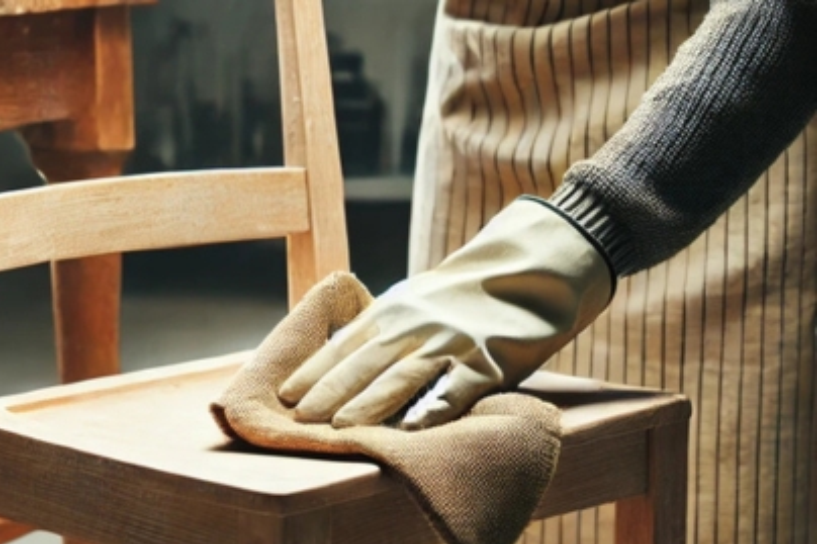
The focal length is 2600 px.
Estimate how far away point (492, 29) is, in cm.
235.8
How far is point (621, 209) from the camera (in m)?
1.75
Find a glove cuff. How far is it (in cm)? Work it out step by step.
Location: (579, 229)
Edge pixels: (522, 195), (617, 272)
Size in pixels = sqrt((617 - 522)^2 + (272 - 195)^2) = 122 px
Physical size: about 8.2 cm
Distance from the camera = focal length * physical size / size in pixels = 2600 * 8.2 / 122 = 174.8 cm
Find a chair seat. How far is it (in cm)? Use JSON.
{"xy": [243, 482], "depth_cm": 161.0}
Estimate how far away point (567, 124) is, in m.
2.32
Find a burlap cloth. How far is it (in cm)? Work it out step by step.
Location: (429, 464)
Edge pixels: (251, 358), (534, 504)
Size in pixels = sqrt((534 - 251)^2 + (504 - 358)^2) = 318 px
Physical size: about 20.2 cm
Distance from the camera = focal length * physical size / size in pixels = 2600 * 20.2 / 318 = 165.2 cm
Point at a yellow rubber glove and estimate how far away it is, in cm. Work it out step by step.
Location: (458, 328)
Edge pixels: (296, 417), (595, 251)
Size in pixels = sqrt((595 - 296)^2 + (417 - 251)^2) = 342 px
Physical size: about 22.8 cm
Distance from the camera = focal length * physical size / size in pixels = 2600 * 22.8 / 342 = 173.3 cm
